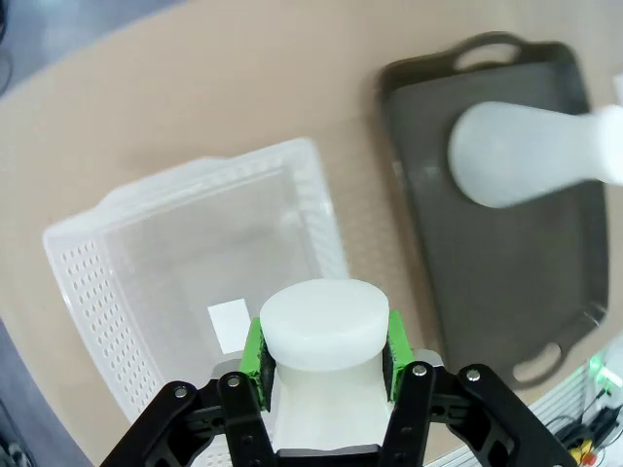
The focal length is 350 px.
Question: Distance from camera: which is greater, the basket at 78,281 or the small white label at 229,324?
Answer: Out of the basket at 78,281 and the small white label at 229,324, the one further from the camera is the small white label.

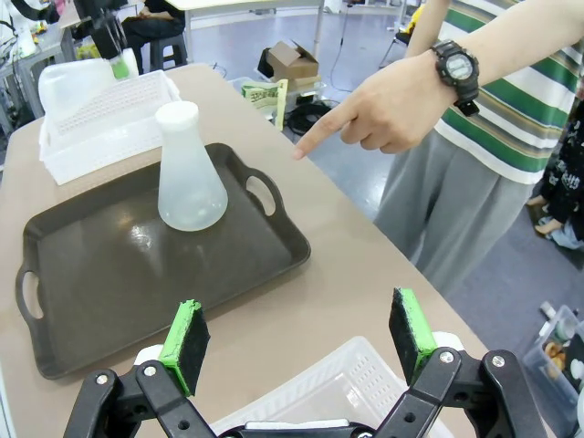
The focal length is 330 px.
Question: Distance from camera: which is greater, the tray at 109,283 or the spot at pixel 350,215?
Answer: Out of the tray at 109,283 and the spot at pixel 350,215, the one further from the camera is the spot at pixel 350,215.

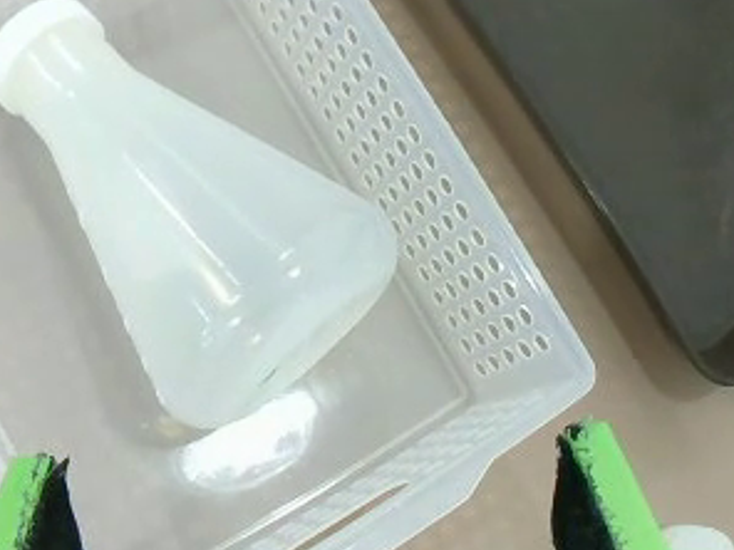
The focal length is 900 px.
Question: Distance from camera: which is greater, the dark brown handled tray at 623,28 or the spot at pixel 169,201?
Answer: Out of the dark brown handled tray at 623,28 and the spot at pixel 169,201, the one further from the camera is the dark brown handled tray at 623,28.

